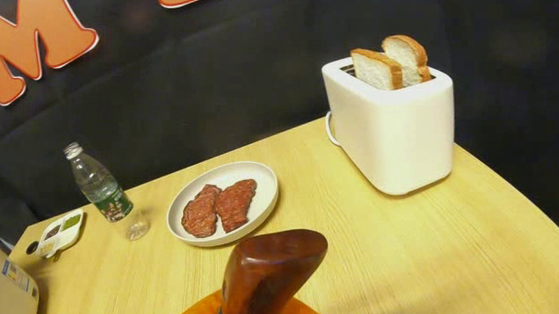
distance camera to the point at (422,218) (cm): 32.0
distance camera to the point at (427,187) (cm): 36.0
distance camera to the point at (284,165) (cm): 53.4
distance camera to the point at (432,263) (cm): 26.1
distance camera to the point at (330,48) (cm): 58.9
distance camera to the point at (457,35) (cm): 52.9
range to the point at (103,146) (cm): 61.8
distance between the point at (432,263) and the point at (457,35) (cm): 58.0
